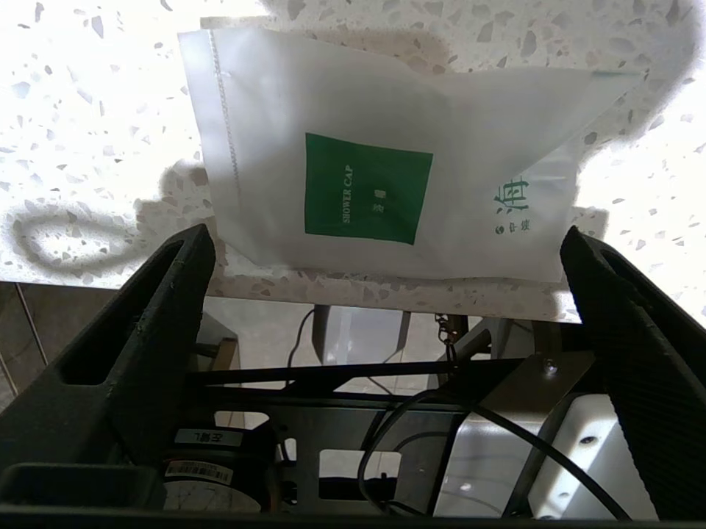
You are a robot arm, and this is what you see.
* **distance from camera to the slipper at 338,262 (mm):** No slipper in view
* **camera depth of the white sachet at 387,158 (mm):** 120
